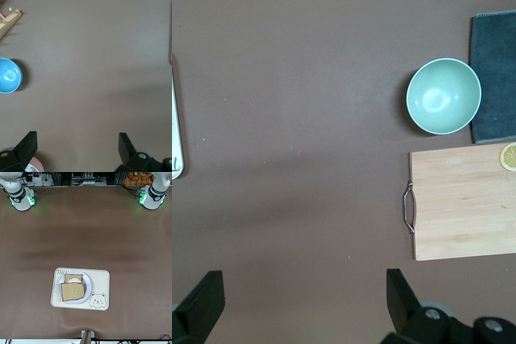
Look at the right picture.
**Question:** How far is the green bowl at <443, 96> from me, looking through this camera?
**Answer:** 54.7 centimeters.

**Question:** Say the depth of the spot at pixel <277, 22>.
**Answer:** 52.2 centimeters.

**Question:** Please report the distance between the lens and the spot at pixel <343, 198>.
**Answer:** 58.6 centimeters.

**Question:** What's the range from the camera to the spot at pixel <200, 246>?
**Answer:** 59.1 centimeters.

